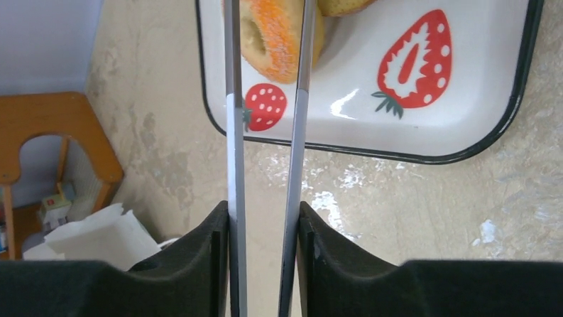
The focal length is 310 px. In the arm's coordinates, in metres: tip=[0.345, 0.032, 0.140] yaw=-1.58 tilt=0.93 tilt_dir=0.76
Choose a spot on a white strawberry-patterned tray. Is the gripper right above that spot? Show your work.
White strawberry-patterned tray: pixel (419, 72)
Where the gripper would land: (375, 162)
Error right in the picture ≈ 0.026 m
Error up in the picture ≈ 0.065 m
Picture right, in the arm's axes = (cos(yaw), sin(yaw)) = (cos(-1.58), sin(-1.58)) = (-0.009, -1.000)
Picture up, in the arm's axes = (-sin(yaw), cos(yaw)) = (1.000, -0.009)
Move = error right × picture right + error up × picture up = 0.026 × (-0.009, -1.000) + 0.065 × (1.000, -0.009) = (0.065, -0.027) m
Goal = tip + move = (0.345, 0.032) + (0.065, -0.027) = (0.410, 0.005) m
Length of the move = √(0.065² + (-0.027)²) = 0.070 m
Lined up (within 0.02 m)? 0.070 ≥ 0.02, so no
